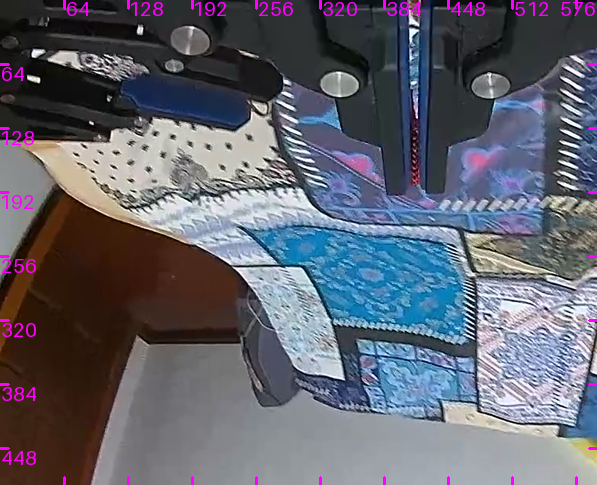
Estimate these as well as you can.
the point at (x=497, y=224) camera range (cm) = 37.7
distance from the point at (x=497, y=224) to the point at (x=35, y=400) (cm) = 200.3
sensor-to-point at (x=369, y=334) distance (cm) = 72.6
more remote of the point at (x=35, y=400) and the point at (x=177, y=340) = point at (x=177, y=340)
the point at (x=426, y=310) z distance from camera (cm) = 64.4
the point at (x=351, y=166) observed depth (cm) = 37.3
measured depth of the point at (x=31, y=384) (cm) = 173.8
